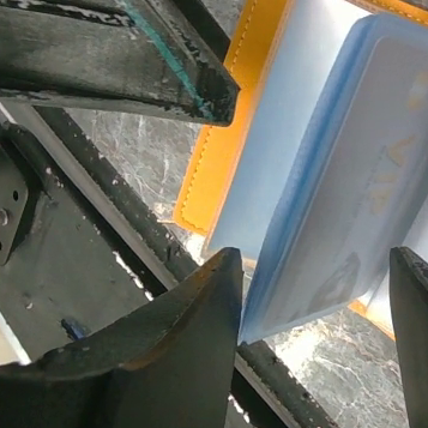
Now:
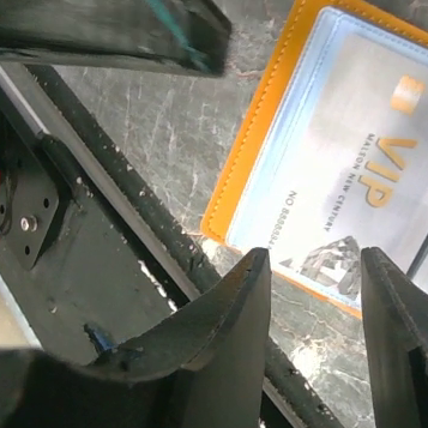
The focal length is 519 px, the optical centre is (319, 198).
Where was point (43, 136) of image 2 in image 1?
[9, 126]
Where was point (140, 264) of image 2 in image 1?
[115, 255]
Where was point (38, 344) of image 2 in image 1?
[17, 341]
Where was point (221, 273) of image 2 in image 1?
[196, 264]
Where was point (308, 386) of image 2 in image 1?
[291, 375]
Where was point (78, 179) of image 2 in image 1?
[48, 169]
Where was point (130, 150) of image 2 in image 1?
[98, 137]
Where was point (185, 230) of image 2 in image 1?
[159, 219]
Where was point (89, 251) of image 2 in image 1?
[62, 243]
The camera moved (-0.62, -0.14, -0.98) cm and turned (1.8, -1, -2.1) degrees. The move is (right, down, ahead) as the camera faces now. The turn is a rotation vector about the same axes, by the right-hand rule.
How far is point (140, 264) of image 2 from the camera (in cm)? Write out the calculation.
Same point in image 1: (115, 255)
Lens distortion: small
With the camera's turn undone = (115, 255) rotated by (-1.8, 1, 2.1) degrees = (122, 264)
Disparity in x = 122 - 140 = -18 px
Pixels from centre = 122 - 319 = -197 px
Depth = (focal length * move right - pixels from centre * move ahead) / disparity = (519 * (-0.62) - (-197) * (-0.98)) / (-18) = (-321.78 - 193.06) / (-18) = -514.84 / (-18) = 28.6 cm
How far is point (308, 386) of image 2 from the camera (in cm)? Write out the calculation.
Same point in image 1: (291, 375)
Lens distortion: small
With the camera's turn undone = (291, 375) rotated by (-1.8, 1, 2.1) degrees = (293, 392)
Disparity in x = 293 - 308 = -15 px
Pixels from centre = 293 - 319 = -26 px
Depth = (focal length * move right - pixels from centre * move ahead) / disparity = (519 * (-0.62) - (-26) * (-0.98)) / (-15) = (-321.78 - 25.48) / (-15) = -347.26 / (-15) = 23.2 cm
